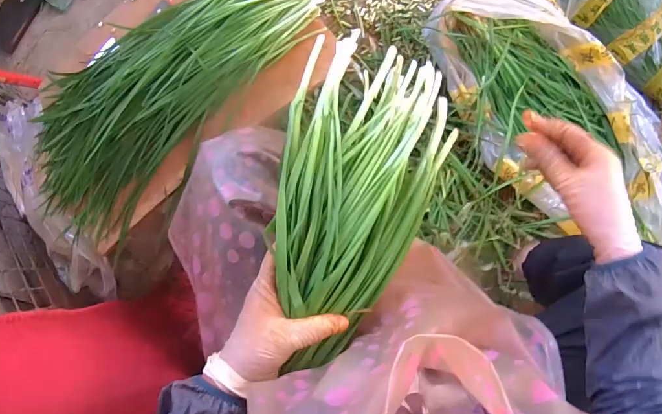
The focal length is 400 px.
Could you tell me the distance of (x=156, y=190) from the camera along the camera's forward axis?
0.510 metres

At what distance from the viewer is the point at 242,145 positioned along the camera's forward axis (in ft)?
1.313

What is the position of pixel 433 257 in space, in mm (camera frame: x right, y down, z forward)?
(115, 56, 432)

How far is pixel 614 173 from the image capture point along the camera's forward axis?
26.1 cm

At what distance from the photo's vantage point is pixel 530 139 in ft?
1.021

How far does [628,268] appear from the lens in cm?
24.5

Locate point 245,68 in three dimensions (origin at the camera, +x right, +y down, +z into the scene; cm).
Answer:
(-11.5, -18.1, 49.3)

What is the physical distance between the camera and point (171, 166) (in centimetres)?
50.8

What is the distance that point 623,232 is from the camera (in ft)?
0.817

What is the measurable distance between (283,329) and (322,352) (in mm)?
52

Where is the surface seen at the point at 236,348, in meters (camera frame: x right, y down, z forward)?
(-0.079, 0.113, 0.304)

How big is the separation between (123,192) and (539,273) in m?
0.620

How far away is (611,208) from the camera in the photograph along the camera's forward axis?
0.252 meters

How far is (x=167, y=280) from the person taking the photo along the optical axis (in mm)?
766

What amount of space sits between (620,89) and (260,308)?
2.290 ft
